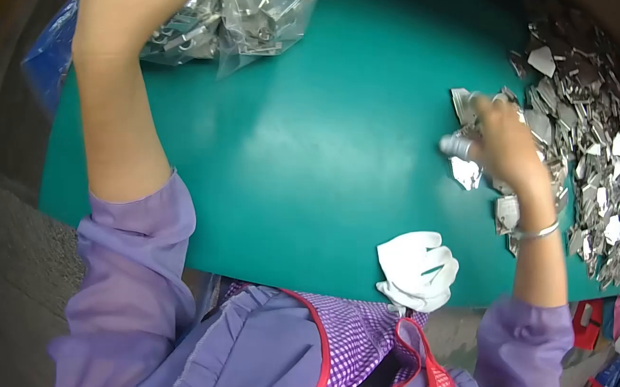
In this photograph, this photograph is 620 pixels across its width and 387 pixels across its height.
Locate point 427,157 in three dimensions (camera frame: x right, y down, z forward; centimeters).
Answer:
(14.7, -4.4, 34.3)

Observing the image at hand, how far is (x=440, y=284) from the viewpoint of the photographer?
33.2cm

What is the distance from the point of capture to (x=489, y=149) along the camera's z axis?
25.5 cm

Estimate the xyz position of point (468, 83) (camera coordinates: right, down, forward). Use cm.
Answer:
(22.3, -15.3, 34.7)

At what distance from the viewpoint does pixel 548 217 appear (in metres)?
0.216

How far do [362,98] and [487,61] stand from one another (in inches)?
8.86

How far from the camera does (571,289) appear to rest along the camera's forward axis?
0.400m

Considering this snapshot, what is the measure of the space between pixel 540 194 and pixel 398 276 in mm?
184

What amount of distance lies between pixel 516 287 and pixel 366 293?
0.184 metres

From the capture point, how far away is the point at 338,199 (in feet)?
1.082

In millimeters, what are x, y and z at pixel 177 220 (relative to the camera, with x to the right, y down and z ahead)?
(-119, 26, 243)

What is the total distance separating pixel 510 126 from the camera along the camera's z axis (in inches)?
9.49

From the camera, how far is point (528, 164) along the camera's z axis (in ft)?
0.718

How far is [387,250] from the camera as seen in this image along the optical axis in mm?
326

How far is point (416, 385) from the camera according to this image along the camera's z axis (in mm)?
186
